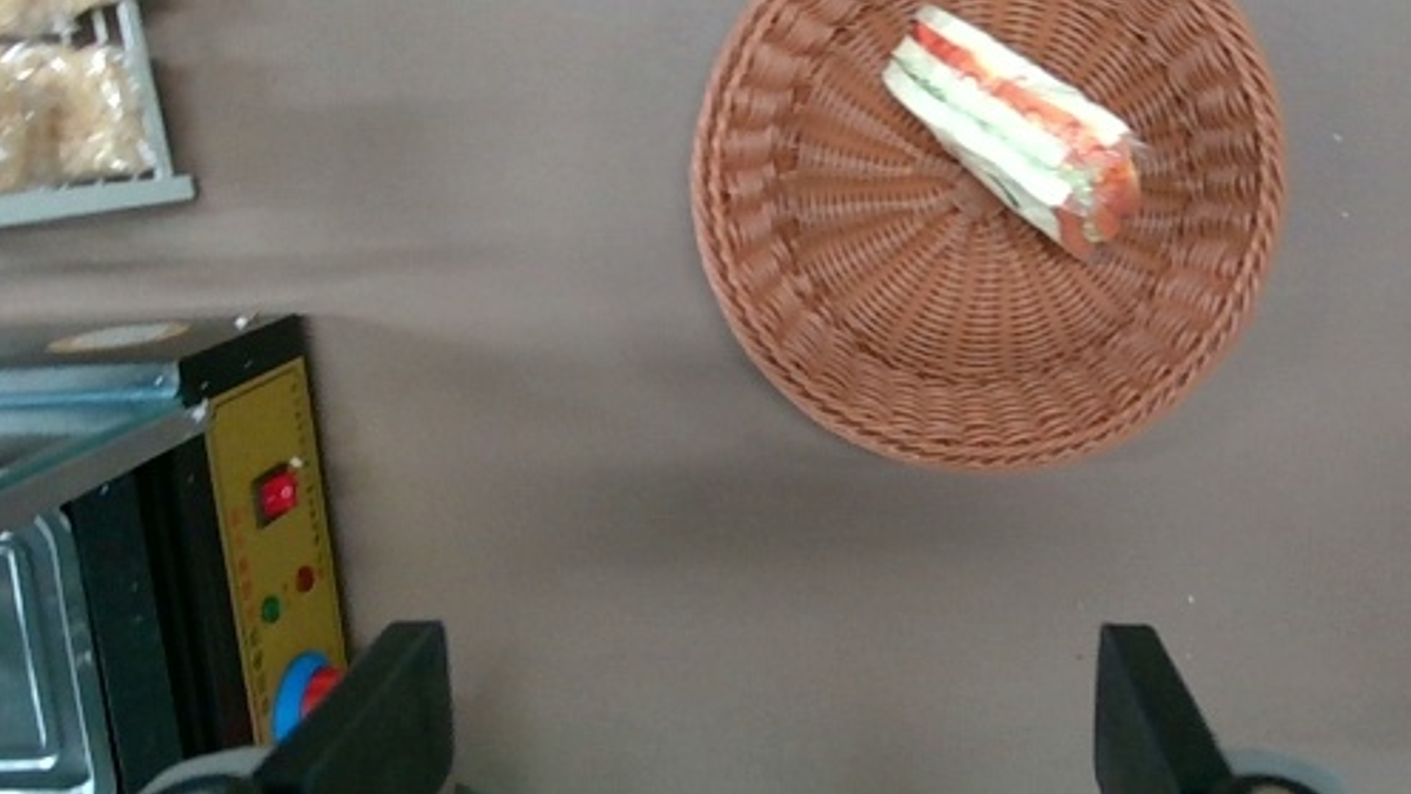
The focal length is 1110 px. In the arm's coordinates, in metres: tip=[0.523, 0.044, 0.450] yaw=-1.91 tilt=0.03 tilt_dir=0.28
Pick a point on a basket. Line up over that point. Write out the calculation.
Basket: pixel (800, 257)
Spot straight below the gripper: (850, 269)
Gap right in the image ≈ -0.026 m
Gap up in the image ≈ 0.007 m
Image right, in the arm's axes = (cos(yaw), sin(yaw)) = (cos(-1.91), sin(-1.91)) = (-0.333, -0.943)
Image up, in the arm's axes = (-sin(yaw), cos(yaw)) = (0.943, -0.333)
Move = gap right × image right + gap up × image up = -0.026 × (-0.333, -0.943) + 0.007 × (0.943, -0.333) = (0.015, 0.022) m
Goal = tip + move = (0.523, 0.044) + (0.015, 0.022) = (0.538, 0.066) m
Length of the move = √(0.015² + 0.022²) = 0.027 m
Lined up before moving (within 0.02 m)? 0.027 ≥ 0.02, so no
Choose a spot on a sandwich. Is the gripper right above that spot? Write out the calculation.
Sandwich: pixel (1017, 123)
Spot straight below the gripper: (850, 269)
Gap right in the image ≈ 0.077 m
Gap up in the image ≈ 0.075 m
Image right, in the arm's axes = (cos(yaw), sin(yaw)) = (cos(-1.91), sin(-1.91)) = (-0.333, -0.943)
Image up, in the arm's axes = (-sin(yaw), cos(yaw)) = (0.943, -0.333)
Move = gap right × image right + gap up × image up = 0.077 × (-0.333, -0.943) + 0.075 × (0.943, -0.333) = (0.045, -0.098) m
Goal = tip + move = (0.523, 0.044) + (0.045, -0.098) = (0.568, -0.054) m
Length of the move = √(0.045² + (-0.098)²) = 0.108 m
Lined up (within 0.02 m)? 0.108 ≥ 0.02, so no
